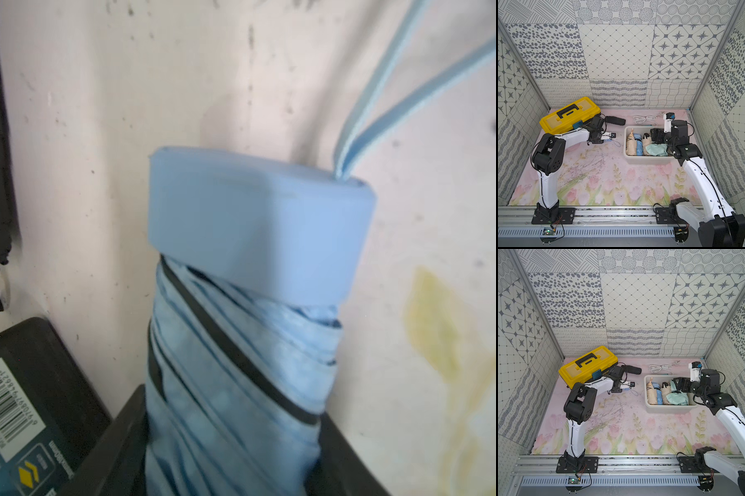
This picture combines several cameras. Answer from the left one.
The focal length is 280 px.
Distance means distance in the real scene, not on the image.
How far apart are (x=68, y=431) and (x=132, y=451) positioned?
0.390ft

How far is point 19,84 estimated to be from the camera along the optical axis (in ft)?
0.36

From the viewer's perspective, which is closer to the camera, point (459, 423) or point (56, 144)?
point (459, 423)

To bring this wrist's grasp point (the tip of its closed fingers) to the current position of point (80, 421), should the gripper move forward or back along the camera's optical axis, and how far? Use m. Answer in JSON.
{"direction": "forward", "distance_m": 0.055}

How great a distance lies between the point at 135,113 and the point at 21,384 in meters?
0.14

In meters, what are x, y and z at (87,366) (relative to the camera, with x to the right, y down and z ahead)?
(-0.097, 0.067, 0.160)

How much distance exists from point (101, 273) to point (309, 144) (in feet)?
0.35

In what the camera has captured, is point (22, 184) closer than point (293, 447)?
No

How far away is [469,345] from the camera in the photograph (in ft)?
0.24

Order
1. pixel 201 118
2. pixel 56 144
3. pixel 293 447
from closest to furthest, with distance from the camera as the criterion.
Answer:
pixel 293 447 < pixel 201 118 < pixel 56 144

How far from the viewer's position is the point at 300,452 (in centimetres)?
6.2

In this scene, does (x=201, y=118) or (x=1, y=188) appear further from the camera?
(x=1, y=188)

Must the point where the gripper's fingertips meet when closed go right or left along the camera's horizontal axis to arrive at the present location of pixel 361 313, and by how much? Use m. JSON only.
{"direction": "right", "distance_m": 0.041}

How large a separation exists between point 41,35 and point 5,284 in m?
0.16

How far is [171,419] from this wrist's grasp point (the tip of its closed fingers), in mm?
30

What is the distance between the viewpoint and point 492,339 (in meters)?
0.07

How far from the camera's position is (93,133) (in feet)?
0.33

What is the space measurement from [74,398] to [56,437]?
1.9cm

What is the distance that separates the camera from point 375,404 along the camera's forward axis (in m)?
0.09

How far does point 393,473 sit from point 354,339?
4.6 cm

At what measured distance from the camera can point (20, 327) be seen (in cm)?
14.9

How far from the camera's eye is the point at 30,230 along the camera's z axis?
141 mm

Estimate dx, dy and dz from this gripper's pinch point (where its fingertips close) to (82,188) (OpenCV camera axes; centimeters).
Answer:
(-6.2, -7.2, 1.7)

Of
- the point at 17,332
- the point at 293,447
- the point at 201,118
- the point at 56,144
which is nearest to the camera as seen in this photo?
the point at 293,447

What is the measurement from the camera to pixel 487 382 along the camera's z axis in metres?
0.08

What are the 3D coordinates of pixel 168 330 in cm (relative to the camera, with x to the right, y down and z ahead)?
(-2.0, 2.0, 6.9)

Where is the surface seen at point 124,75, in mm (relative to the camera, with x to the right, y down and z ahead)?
(-41, -54, 88)
